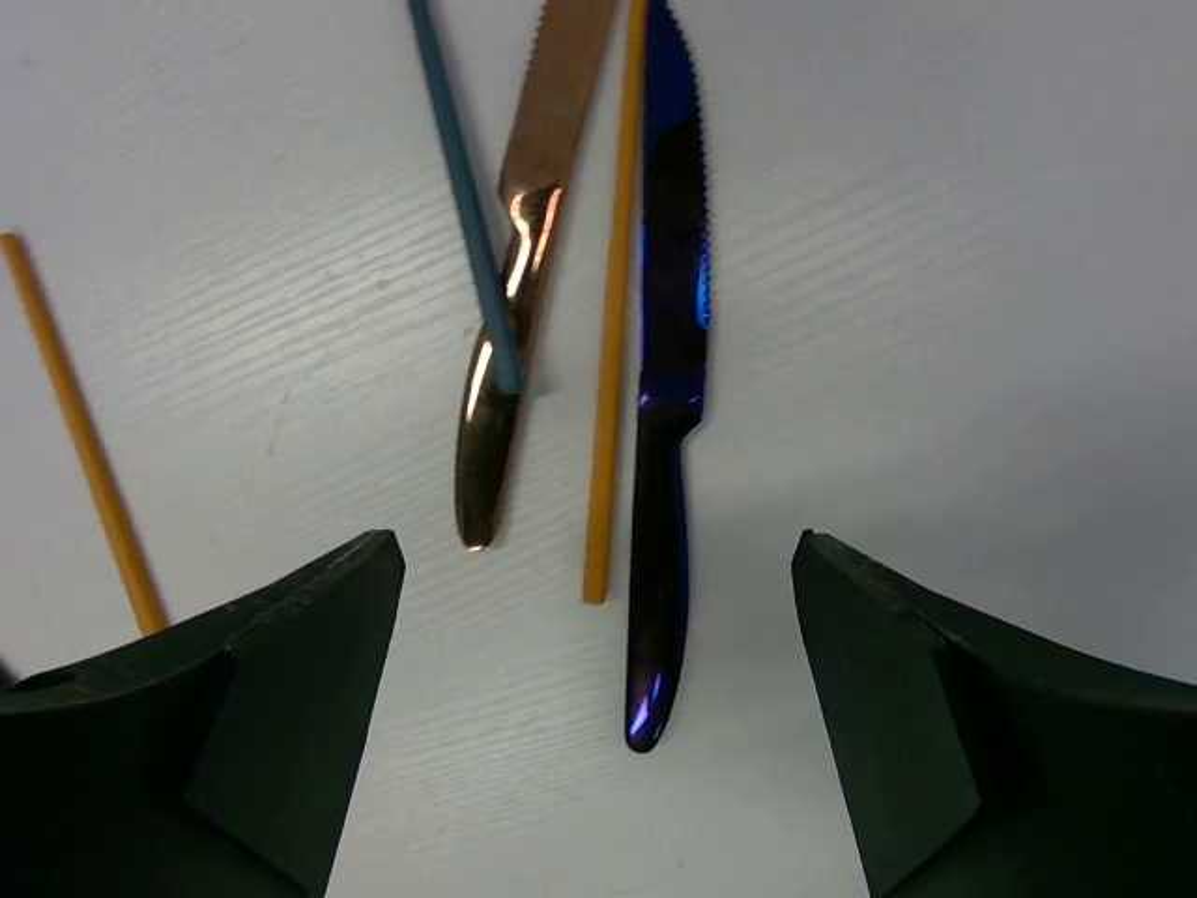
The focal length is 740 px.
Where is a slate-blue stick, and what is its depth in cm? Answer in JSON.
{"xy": [492, 300], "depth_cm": 20.0}
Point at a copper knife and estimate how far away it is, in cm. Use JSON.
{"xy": [571, 38], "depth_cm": 19.8}
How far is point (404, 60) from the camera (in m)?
0.207
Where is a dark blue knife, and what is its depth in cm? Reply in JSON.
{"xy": [676, 279], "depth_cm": 20.2}
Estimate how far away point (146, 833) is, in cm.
6.9
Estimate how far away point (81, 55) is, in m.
0.220
